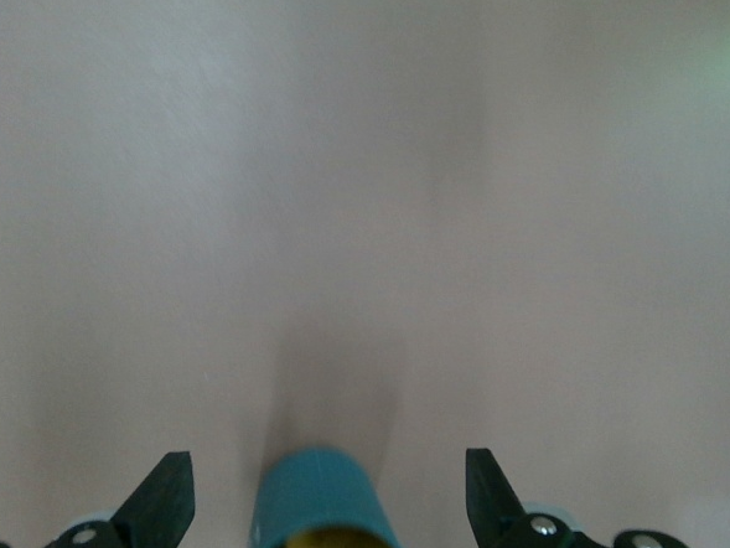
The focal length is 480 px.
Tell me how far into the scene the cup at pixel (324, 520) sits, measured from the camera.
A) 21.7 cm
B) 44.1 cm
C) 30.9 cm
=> A)
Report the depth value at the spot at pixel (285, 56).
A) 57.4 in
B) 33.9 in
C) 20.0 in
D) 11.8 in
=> D)
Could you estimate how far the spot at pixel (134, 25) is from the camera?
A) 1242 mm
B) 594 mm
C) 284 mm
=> C)
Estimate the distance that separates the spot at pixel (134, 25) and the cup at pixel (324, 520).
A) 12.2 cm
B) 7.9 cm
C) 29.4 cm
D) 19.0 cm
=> C)
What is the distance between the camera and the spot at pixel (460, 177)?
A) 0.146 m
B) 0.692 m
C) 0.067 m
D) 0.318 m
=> D)
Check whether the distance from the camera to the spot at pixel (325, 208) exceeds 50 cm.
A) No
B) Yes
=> A)
